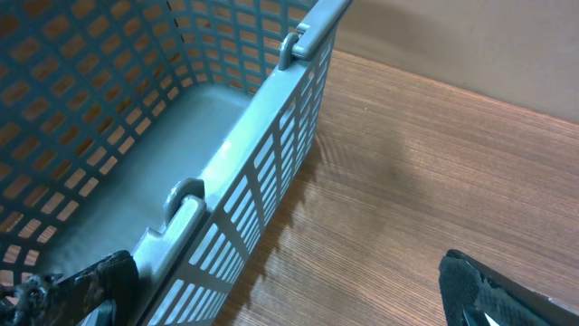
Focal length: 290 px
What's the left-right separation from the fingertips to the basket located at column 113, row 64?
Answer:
Just about 21.6 centimeters left.
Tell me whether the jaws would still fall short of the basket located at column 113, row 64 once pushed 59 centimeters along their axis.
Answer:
No.
